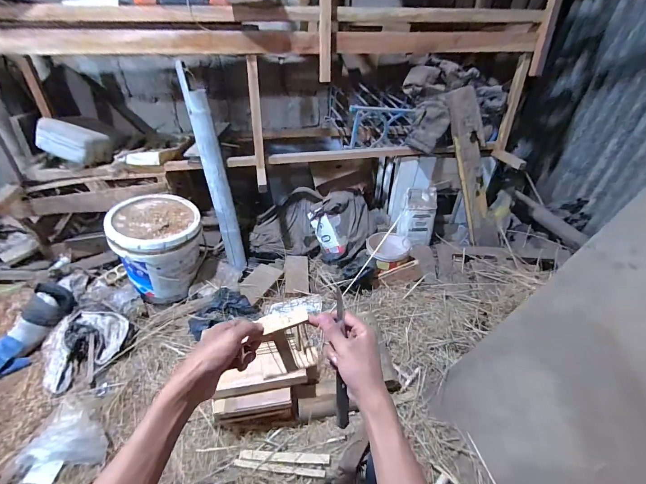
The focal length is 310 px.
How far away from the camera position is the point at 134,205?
1.106 m

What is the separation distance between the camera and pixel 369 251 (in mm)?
1265

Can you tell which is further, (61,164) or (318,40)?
(61,164)

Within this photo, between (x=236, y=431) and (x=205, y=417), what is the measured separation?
0.320 ft

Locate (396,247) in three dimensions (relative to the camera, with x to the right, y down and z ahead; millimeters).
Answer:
(311, 23, 1291)

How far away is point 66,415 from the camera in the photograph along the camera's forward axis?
814 millimetres

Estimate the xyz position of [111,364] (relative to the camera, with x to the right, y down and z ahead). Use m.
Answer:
(-0.654, 0.380, 0.960)

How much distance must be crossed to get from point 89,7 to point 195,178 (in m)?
0.743

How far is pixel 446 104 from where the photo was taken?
122.5 centimetres

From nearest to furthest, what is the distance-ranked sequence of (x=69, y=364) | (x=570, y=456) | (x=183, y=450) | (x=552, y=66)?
(x=570, y=456) → (x=183, y=450) → (x=69, y=364) → (x=552, y=66)

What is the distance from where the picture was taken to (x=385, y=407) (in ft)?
1.165

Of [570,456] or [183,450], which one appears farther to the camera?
[183,450]

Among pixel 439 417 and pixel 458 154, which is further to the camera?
pixel 458 154

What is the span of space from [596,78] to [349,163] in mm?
1155

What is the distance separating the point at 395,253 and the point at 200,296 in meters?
0.804

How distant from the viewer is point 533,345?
68.1cm

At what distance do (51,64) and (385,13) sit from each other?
4.652 ft

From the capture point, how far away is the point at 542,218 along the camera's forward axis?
5.084 feet

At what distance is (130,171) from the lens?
115.8 cm

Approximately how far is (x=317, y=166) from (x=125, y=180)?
0.849 metres

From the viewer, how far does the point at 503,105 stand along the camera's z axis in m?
1.240

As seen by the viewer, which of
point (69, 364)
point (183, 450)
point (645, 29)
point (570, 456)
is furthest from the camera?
point (645, 29)

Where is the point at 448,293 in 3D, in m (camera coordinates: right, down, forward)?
(0.471, 0.193, 1.151)
